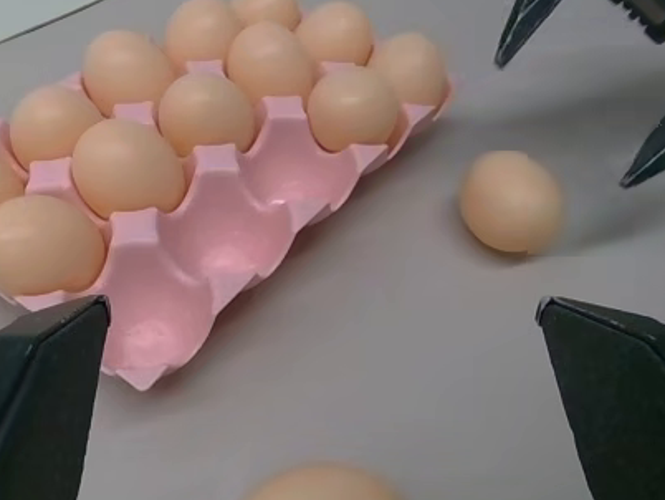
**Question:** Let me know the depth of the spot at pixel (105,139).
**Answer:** 23.0 cm

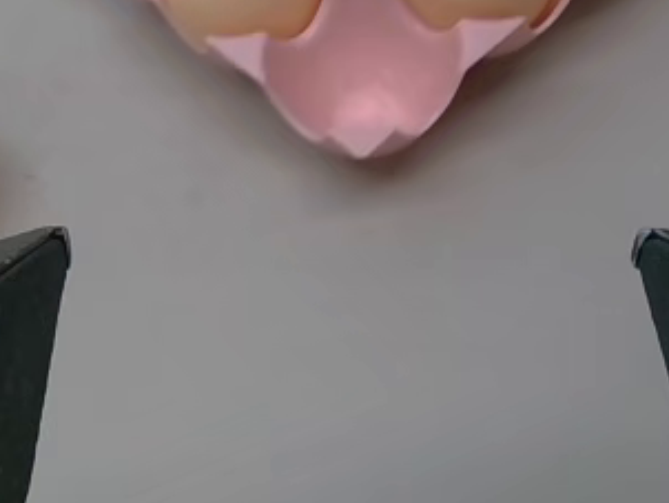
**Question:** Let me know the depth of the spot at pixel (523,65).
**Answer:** 25.0 cm

